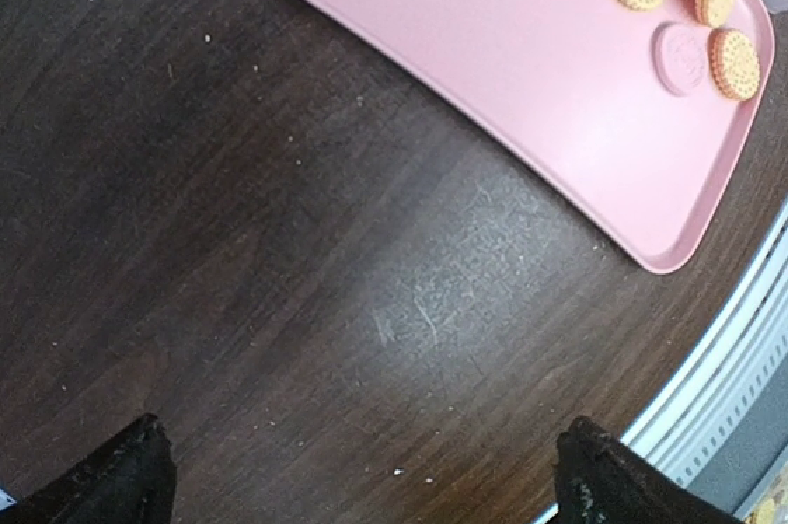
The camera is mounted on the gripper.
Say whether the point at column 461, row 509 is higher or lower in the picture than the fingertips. Lower.
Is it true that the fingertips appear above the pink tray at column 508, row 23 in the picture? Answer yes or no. No.
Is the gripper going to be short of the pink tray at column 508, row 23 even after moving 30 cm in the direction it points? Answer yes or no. No.
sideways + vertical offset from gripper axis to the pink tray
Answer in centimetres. Right by 7.1 cm, up by 8.1 cm.
